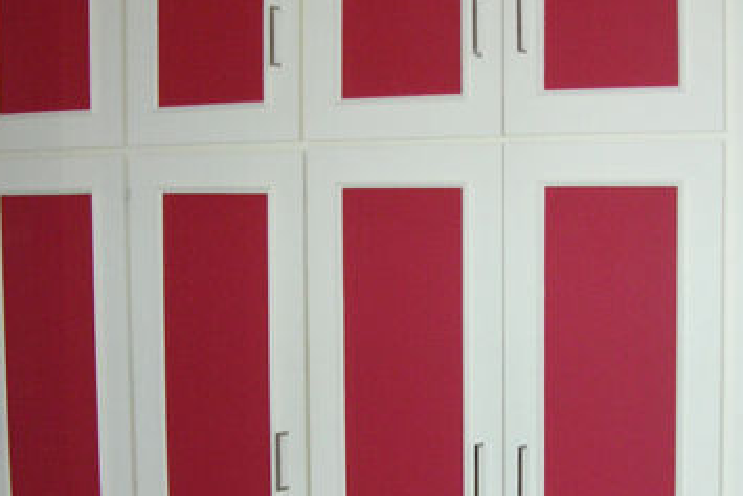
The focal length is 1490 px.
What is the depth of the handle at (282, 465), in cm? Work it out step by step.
Edges: (281, 431), (281, 492)
True size ~ 14.0 cm
Size in pixels = 492 - 431 = 61 px
Distance = focal length * true size / size in pixels = 1490 * 14.0 / 61 = 342.0 cm
